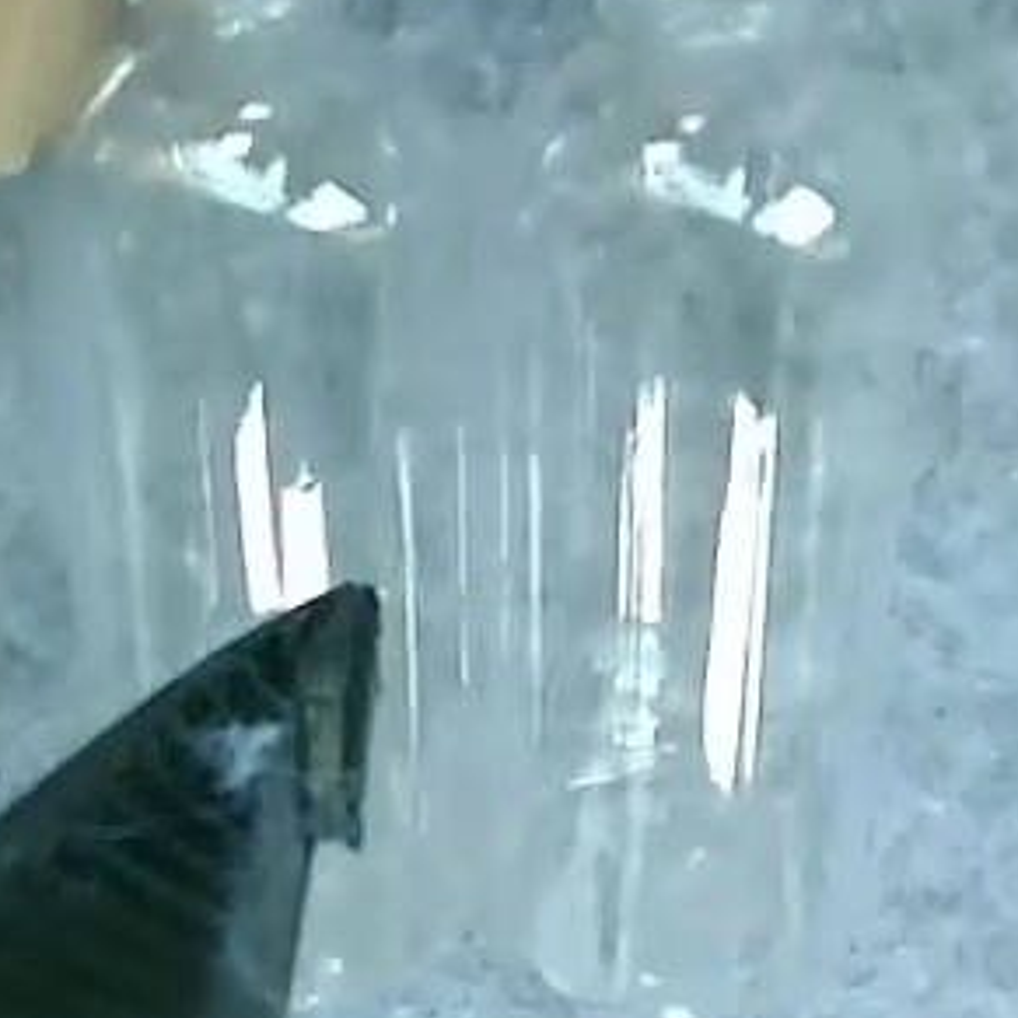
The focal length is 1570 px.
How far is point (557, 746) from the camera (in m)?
0.19
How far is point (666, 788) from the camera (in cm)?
19.6
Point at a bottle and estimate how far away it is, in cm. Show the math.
Pixel: (715, 446)
Edges: (522, 442), (911, 451)
Size in pixels = √((911 - 522)² + (451 - 442)²) = 389 px
Real size ≈ 4.4 cm
Depth = focal length × real size / size in pixels = 1570 × 4.4 / 389 = 17.8 cm
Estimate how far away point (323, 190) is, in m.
0.17
